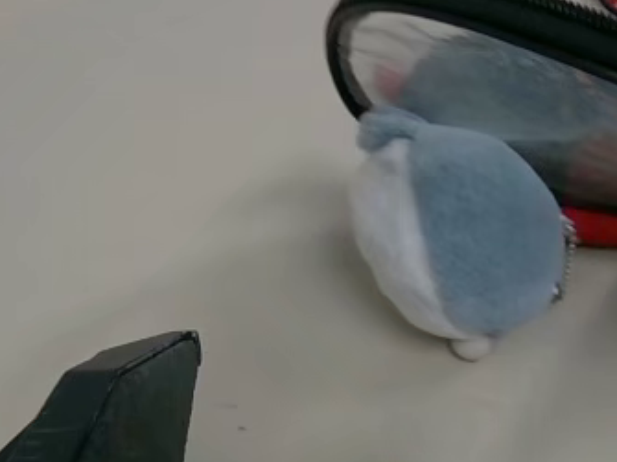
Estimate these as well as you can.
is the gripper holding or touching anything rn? No, nothing
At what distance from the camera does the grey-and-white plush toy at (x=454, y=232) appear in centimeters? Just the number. 21.0
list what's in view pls A blue-grey and white plush with a ball chain, a clear pouch with black zippered trim, something red, a dark gripper finger and an off-white surface.
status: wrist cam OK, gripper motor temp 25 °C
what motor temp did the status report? 25 °C
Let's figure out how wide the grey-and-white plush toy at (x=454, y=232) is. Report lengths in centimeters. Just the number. 7.9
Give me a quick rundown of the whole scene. A round blue-grey and white plush with a small ball chain lies on a plain off-white surface. Just behind it at the upper right is a clear-sided pouch with black trim and a zipper, with something red by it. A dark gripper finger pokes in at the lower left.
